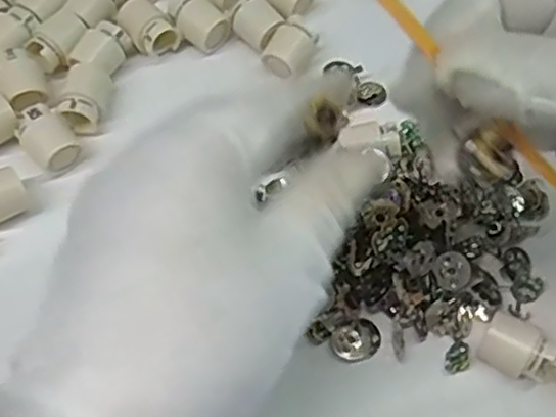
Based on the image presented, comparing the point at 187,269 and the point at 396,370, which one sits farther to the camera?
the point at 396,370

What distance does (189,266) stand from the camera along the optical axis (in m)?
0.16

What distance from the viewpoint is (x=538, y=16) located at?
7.21 inches

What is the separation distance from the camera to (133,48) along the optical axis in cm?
33.4

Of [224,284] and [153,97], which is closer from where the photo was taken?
[224,284]

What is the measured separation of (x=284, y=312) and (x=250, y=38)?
0.20 meters

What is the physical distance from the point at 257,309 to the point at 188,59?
0.673 ft

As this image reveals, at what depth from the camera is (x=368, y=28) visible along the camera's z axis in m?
0.35

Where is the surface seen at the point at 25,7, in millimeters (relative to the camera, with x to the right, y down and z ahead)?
(-121, -96, 333)

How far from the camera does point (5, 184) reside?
289 millimetres

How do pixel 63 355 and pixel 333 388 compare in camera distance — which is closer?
pixel 63 355

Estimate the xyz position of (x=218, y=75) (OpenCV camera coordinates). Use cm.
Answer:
(-2.9, -6.6, 33.8)

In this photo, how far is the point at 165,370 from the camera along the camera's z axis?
5.87 inches

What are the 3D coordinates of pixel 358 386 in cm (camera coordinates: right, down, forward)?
(3.2, 7.1, 26.8)

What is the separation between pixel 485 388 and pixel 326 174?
0.401 feet

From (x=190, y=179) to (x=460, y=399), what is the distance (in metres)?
0.15

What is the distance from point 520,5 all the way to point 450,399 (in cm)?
15.2

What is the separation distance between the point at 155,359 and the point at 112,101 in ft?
0.66

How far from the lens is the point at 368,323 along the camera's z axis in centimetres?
27.7

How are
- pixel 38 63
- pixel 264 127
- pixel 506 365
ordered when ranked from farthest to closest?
pixel 38 63, pixel 506 365, pixel 264 127

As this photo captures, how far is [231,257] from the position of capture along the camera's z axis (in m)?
0.16

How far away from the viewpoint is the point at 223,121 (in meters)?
0.18

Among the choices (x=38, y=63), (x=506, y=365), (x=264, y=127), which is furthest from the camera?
(x=38, y=63)
